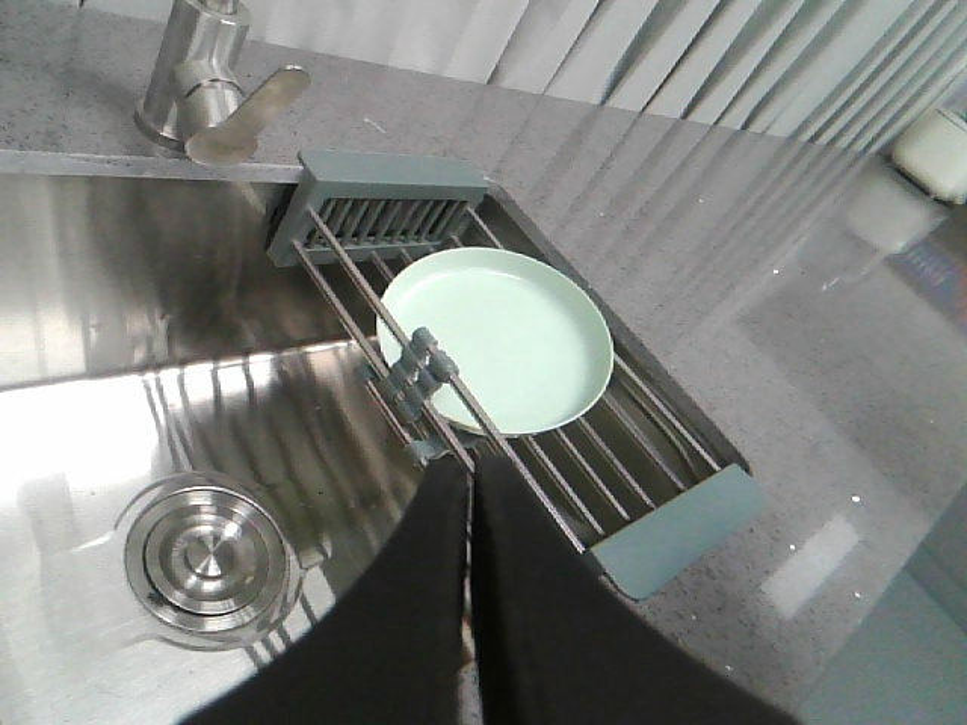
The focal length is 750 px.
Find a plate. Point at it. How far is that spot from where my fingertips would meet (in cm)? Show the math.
Where the fingertips would meet: pixel (463, 518), depth ≈ 12.0 cm
Plate: pixel (506, 337), depth ≈ 59.6 cm
Forward = object depth - fingertip depth = 59.6 - 12.0 = 47.6 cm
Right of the fingertips ≈ 3.6 cm
Down from the fingertips ≈ -2.5 cm
Straight-line distance = √(forward² + right² + down²) = √(47.6² + 3.6² + (-2.5)²) = 47.8 cm
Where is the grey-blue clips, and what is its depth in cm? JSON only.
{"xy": [419, 370], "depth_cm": 49.7}
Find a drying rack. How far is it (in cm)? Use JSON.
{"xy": [673, 532], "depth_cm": 45.3}
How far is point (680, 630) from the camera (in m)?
0.40
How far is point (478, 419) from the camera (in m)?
0.47
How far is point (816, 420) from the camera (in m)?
0.66
